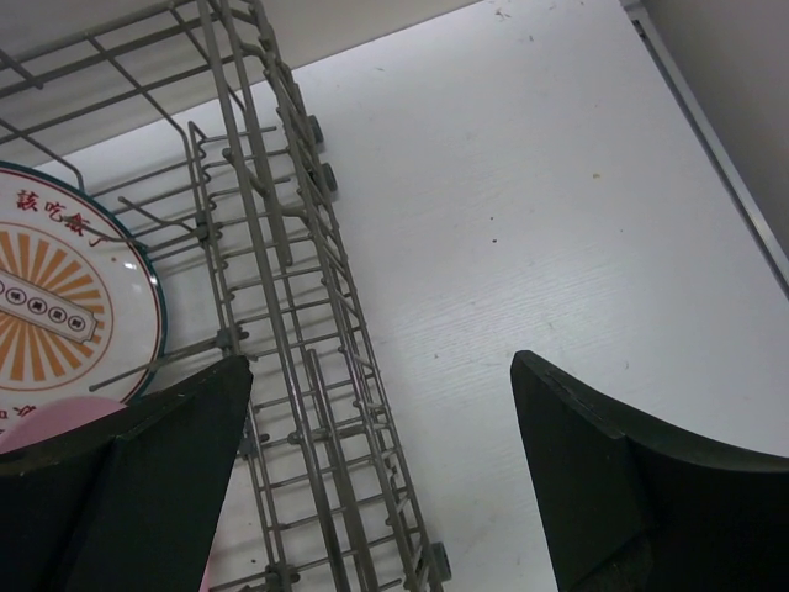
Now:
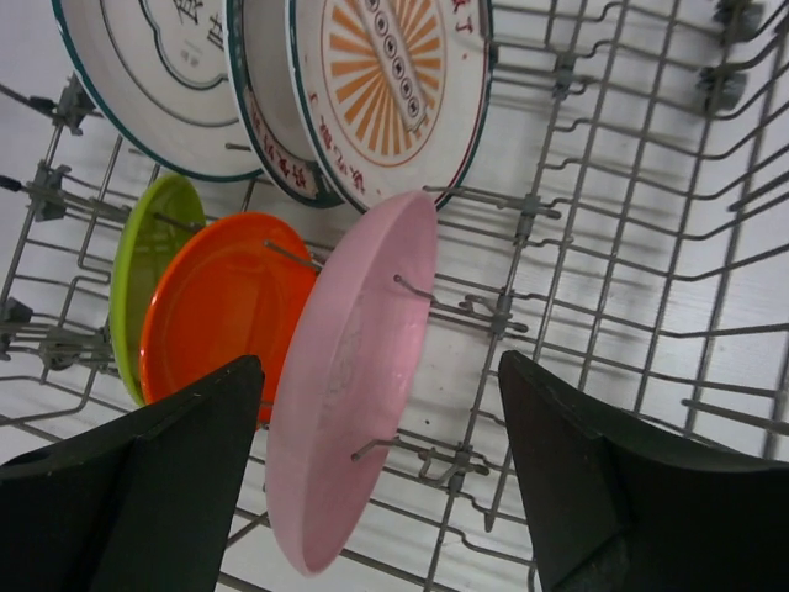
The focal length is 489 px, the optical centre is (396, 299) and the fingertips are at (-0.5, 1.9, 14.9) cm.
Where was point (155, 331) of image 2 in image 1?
out of view
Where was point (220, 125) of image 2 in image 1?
out of view
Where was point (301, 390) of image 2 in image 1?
out of view
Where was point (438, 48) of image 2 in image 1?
[80, 268]
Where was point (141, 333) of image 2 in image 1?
out of view
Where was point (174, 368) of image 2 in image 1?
out of view
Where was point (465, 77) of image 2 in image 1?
[123, 272]
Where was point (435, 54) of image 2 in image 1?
[79, 274]
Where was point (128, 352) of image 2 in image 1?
out of view
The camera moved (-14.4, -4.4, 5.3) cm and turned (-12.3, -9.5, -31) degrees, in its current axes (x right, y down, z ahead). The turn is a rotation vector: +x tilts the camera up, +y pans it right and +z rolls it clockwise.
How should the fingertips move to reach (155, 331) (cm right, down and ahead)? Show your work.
Same point in image 1: out of view, so can't triangulate
Estimated depth ≈ 23.6 cm
Right of the camera = (x − centre x) × depth / focal length = (155 − 396) × 23.6 / 489 = -11.6 cm
Down from the camera = (y − centre y) × depth / focal length = (331 − 299) × 23.6 / 489 = 1.5 cm
Offset = (right, down, depth) − fingertips = (-11.6, 1.5, 23.6) − (-0.5, 1.9, 14.9) = (-11.1, -0.4, 8.7) cm
Would closing now pinch that exact spot? no
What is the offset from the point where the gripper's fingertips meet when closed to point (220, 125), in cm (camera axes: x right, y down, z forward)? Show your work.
Same point in image 1: out of view, so can't triangulate
Estimated depth ≈ 32.8 cm
Right of the camera ≈ -12.0 cm
Down from the camera ≈ -11.8 cm
Offset = (right, down, depth) − fingertips = (-12.0, -11.8, 32.8) − (-0.5, 1.9, 14.9) = (-11.5, -13.7, 17.9) cm
Would closing now pinch that exact spot? no
